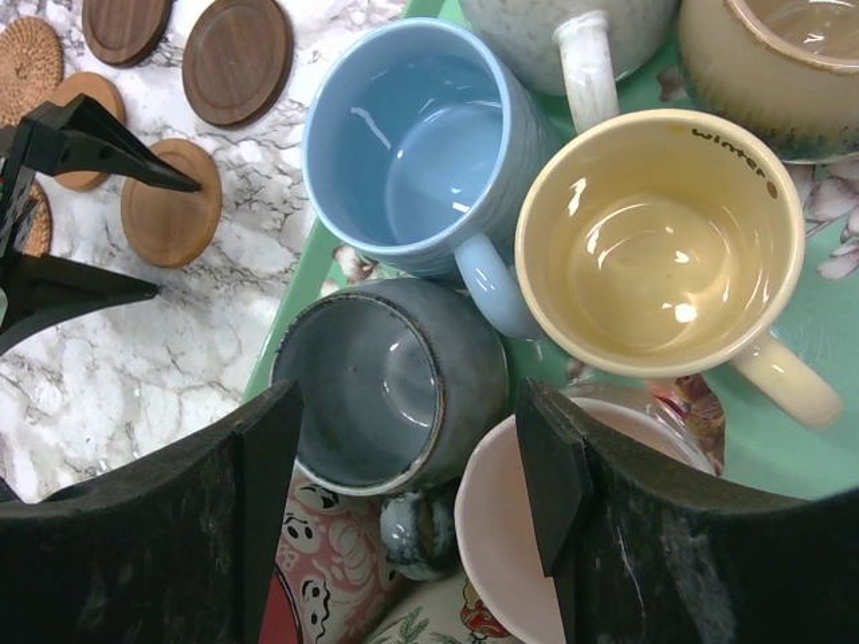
if the hand moves 22 centimeters straight ahead, does it still fall short of the tan cup near (661, 234)
True or false?
false
How far is the blue mug from where the fingertips are, in cm?
17.3
Estimate how far the tan cup near (661, 234) sits to the left or right of the gripper tips. (Unit: cm) Positive means right.
11.1
